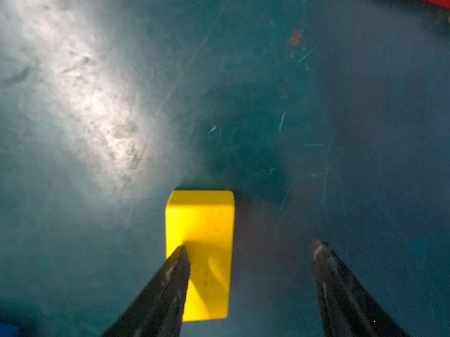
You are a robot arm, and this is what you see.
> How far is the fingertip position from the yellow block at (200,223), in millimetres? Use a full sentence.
From the end effector fingertips to the yellow block at (200,223) it is 31 mm.
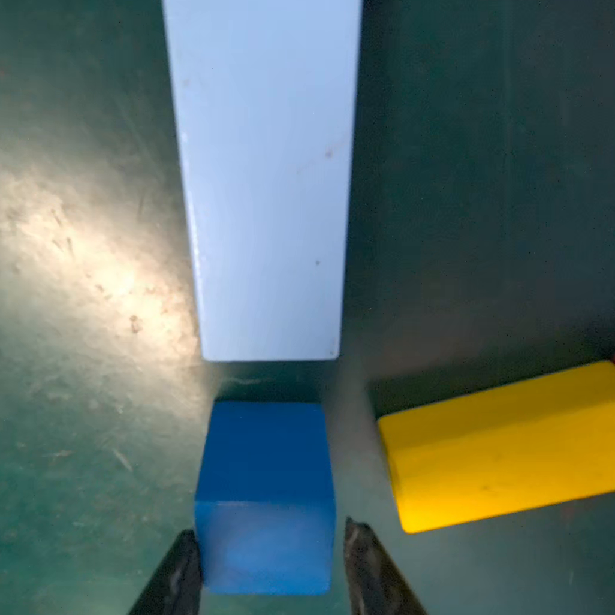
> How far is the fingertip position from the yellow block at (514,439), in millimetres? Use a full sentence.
From the end effector fingertips to the yellow block at (514,439) it is 61 mm.
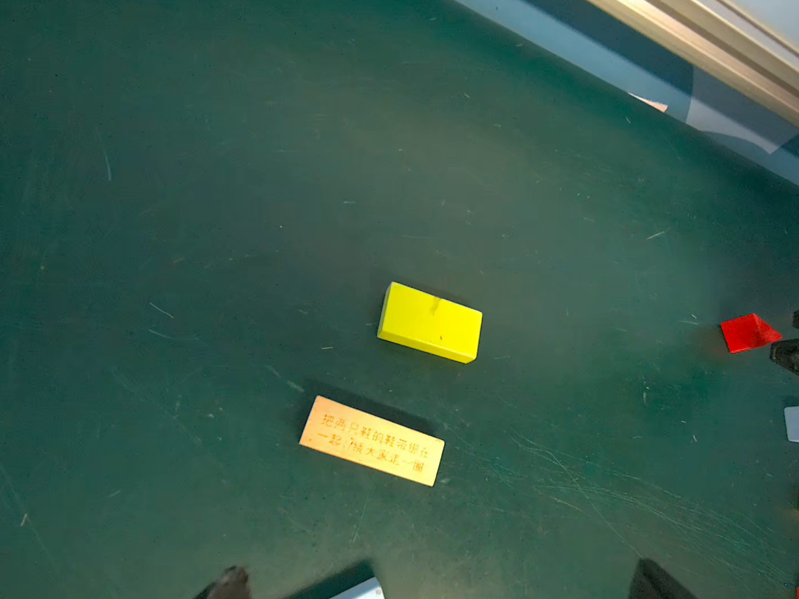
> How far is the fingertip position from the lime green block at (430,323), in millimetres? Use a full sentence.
From the end effector fingertips to the lime green block at (430,323) it is 137 mm.
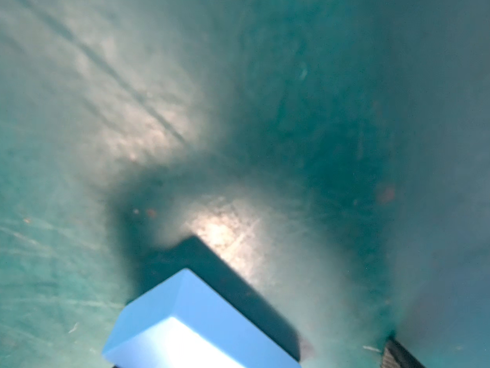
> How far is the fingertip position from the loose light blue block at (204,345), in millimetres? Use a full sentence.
From the end effector fingertips to the loose light blue block at (204,345) it is 35 mm.
